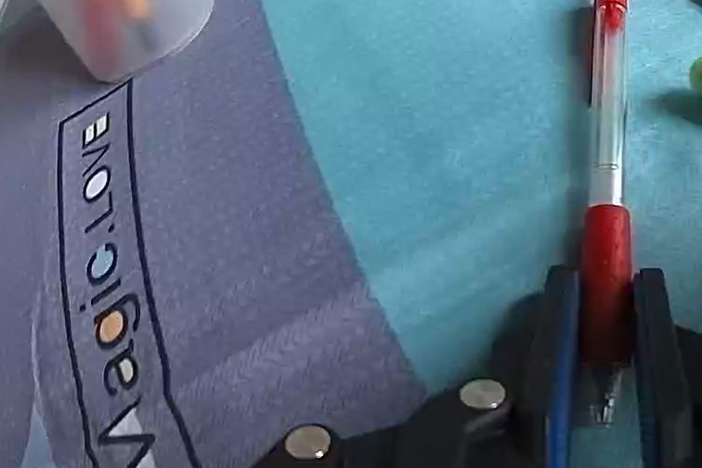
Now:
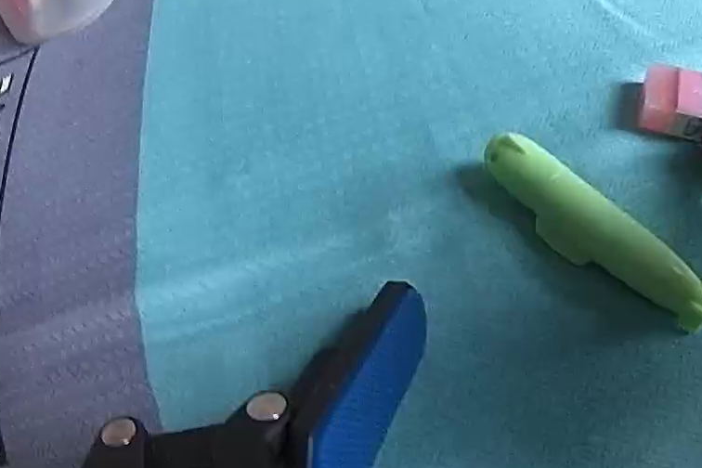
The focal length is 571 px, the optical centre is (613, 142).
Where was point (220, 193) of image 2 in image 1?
[429, 165]
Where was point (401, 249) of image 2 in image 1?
[640, 173]
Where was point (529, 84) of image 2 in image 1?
[689, 18]
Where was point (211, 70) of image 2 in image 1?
[365, 56]
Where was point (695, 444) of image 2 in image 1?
out of view
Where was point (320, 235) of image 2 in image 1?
[555, 178]
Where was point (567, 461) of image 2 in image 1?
out of view
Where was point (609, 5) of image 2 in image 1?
out of view
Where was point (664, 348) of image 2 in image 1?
out of view
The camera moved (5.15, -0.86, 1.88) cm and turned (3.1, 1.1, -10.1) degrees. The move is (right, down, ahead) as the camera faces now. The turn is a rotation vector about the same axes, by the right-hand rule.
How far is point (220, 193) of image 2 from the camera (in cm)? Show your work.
Same point in image 1: (429, 165)
Lens distortion: too large to triangulate
Estimated depth ≈ 12.4 cm
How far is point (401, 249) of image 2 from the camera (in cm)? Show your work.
Same point in image 1: (640, 173)
Lens distortion: too large to triangulate
Estimated depth ≈ 12.7 cm
